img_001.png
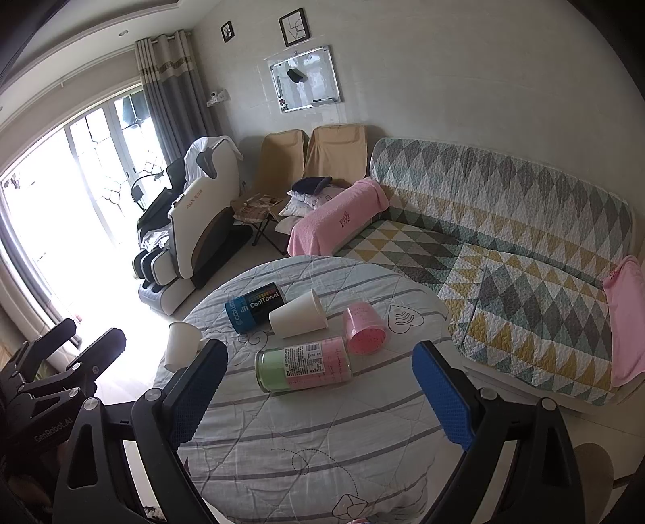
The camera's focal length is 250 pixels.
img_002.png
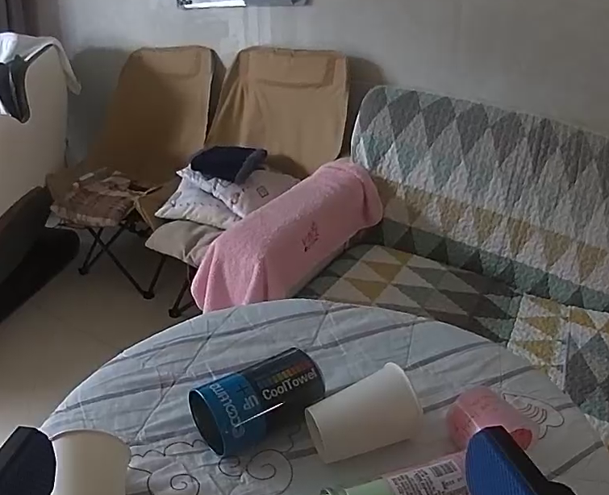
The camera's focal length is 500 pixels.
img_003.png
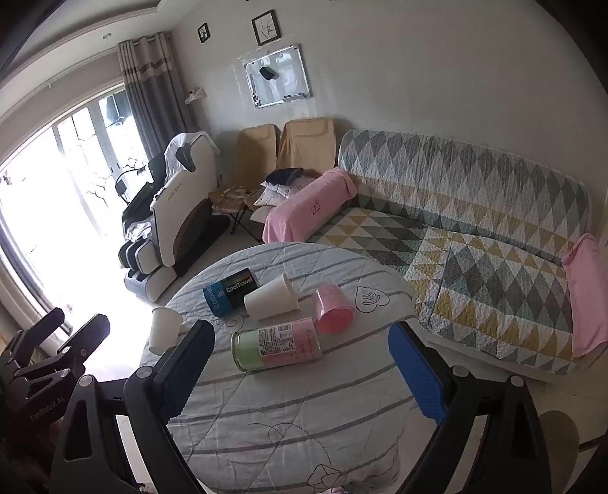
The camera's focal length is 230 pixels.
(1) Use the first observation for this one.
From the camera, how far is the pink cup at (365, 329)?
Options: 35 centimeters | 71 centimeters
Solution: 35 centimeters
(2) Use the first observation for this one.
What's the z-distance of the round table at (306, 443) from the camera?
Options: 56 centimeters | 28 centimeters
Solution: 28 centimeters
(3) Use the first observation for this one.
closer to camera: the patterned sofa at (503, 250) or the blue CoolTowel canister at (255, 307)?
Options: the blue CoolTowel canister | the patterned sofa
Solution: the blue CoolTowel canister
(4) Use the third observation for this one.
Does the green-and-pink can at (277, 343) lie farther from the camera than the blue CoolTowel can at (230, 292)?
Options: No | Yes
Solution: No
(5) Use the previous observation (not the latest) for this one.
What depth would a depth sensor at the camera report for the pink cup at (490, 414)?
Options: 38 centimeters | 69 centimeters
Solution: 38 centimeters
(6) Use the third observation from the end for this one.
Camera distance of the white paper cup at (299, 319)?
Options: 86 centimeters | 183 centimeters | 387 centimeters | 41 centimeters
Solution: 41 centimeters
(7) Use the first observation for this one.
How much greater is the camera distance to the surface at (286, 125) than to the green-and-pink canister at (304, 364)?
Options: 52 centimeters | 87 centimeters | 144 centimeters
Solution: 144 centimeters
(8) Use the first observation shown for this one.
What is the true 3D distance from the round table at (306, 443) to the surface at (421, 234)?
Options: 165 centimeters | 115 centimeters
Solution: 115 centimeters
